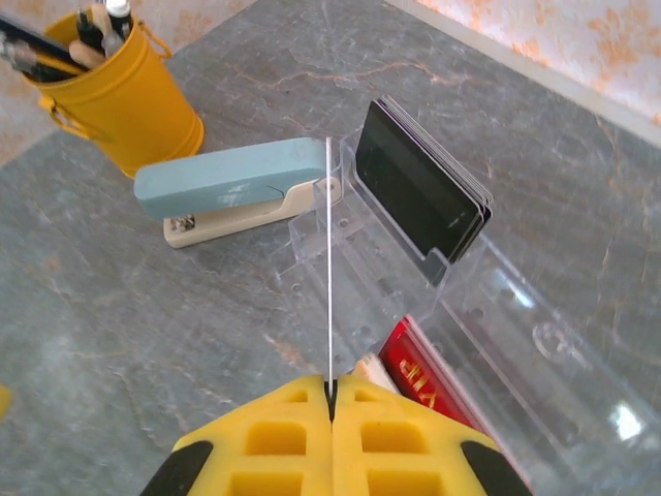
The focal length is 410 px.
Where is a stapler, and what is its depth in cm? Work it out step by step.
Location: (212, 195)
Edge pixels: (145, 210), (325, 174)
Size in pixels = √((325 - 145)² + (210 - 174)²) = 184 px
Physical size ≈ 13.4 cm
Depth = focal length · physical size / size in pixels = 410 · 13.4 / 184 = 29.9 cm
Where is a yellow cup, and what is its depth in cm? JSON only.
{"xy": [127, 105], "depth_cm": 31.4}
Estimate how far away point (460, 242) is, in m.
0.185
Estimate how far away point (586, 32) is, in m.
0.333
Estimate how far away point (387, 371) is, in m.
0.218
